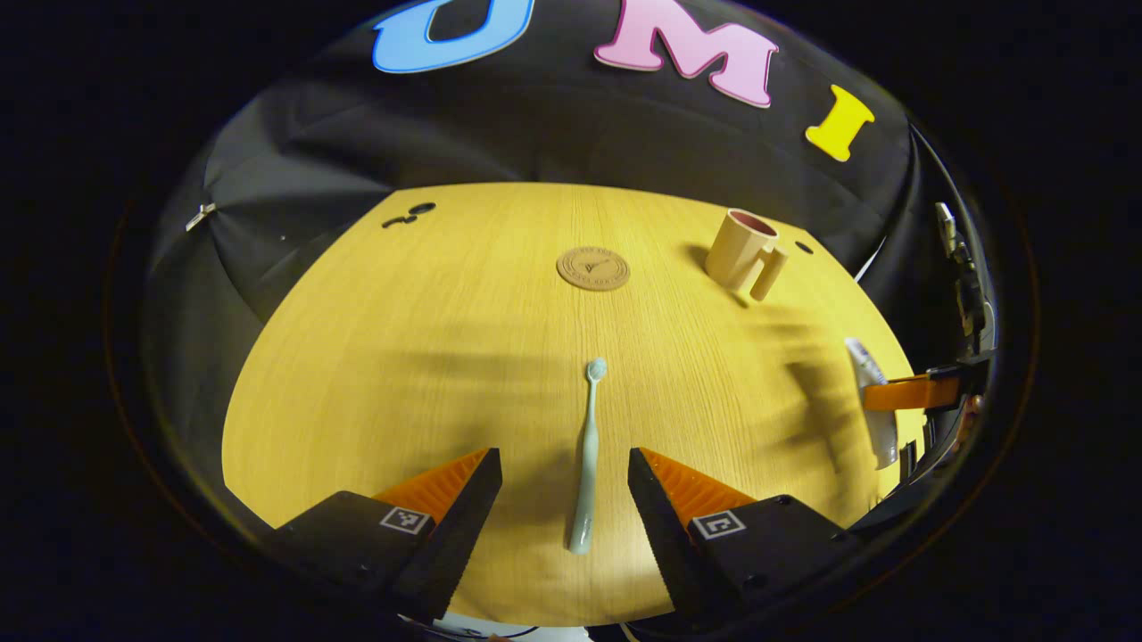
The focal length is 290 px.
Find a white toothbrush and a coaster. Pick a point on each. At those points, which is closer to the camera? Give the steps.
White toothbrush: pixel (596, 368), depth ~ 22.8 cm
Coaster: pixel (592, 268), depth ~ 33.5 cm
Compare the depths: 22.8 < 33.5
Closer to the camera: white toothbrush
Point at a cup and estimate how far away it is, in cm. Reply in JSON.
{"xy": [743, 248], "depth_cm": 29.4}
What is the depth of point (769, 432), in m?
0.202
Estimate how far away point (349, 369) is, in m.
0.207
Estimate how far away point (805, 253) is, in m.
0.498
